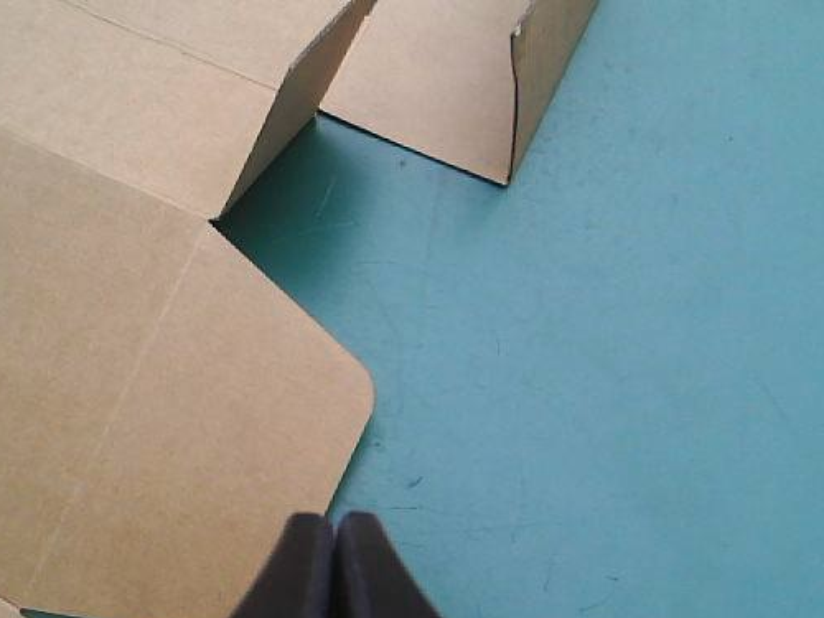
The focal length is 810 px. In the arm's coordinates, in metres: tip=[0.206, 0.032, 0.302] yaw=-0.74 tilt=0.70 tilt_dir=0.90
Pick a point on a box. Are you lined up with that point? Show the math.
Box: pixel (450, 78)
Where the gripper would land if lowered vertically: (353, 615)
Gap right in the image ≈ 0.049 m
Gap up in the image ≈ 0.258 m
Image right, in the arm's axes = (cos(yaw), sin(yaw)) = (cos(-0.74), sin(-0.74)) = (0.738, -0.674)
Image up, in the arm's axes = (-sin(yaw), cos(yaw)) = (0.674, 0.738)
Move = gap right × image right + gap up × image up = 0.049 × (0.738, -0.674) + 0.258 × (0.674, 0.738) = (0.210, 0.157) m
Target = tip + move = (0.206, 0.032) + (0.210, 0.157) = (0.416, 0.189) m
Distance to move = √(0.210² + 0.157²) = 0.262 m
Lined up (within 0.02 m)? 0.262 ≥ 0.02, so no
